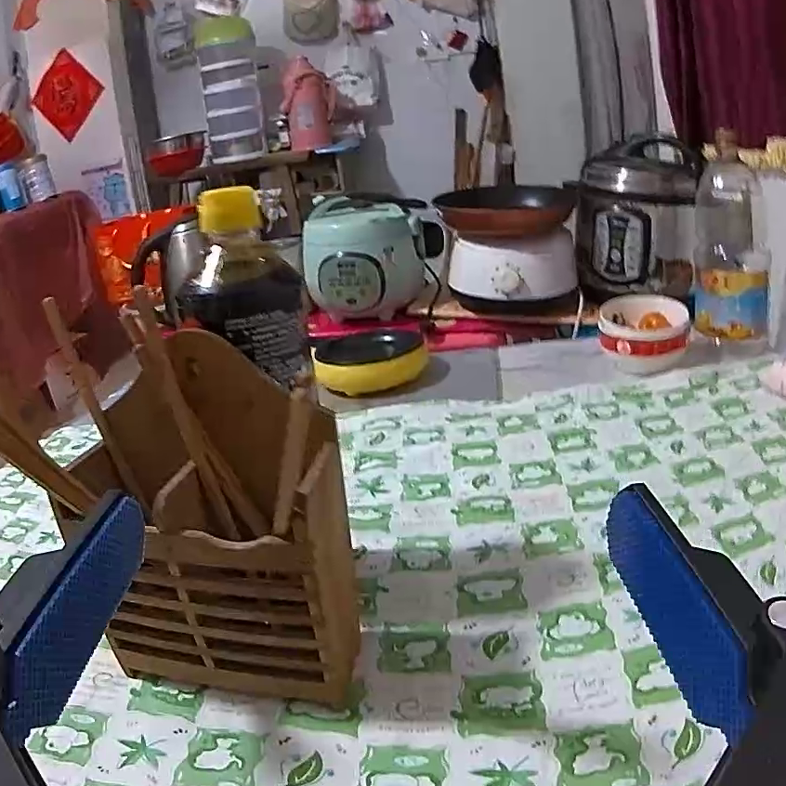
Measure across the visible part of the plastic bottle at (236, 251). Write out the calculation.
Real size ≈ 9.3 cm
Edge pixels: (231, 187), (244, 355)
Apparent size = √((244 − 231)² + (355 − 187)²) = 169 px
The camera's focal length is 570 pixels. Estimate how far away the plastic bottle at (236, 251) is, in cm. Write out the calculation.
Depth = focal length × real size ÷ apparent size = 570 × 9.3 ÷ 169 = 31.4 cm
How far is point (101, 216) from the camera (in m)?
2.334
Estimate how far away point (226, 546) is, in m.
0.241
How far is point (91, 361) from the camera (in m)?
2.122
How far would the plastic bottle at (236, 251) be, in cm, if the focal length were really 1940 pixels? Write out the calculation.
Depth = focal length × real size ÷ apparent size = 1940 × 9.3 ÷ 169 = 106.8 cm
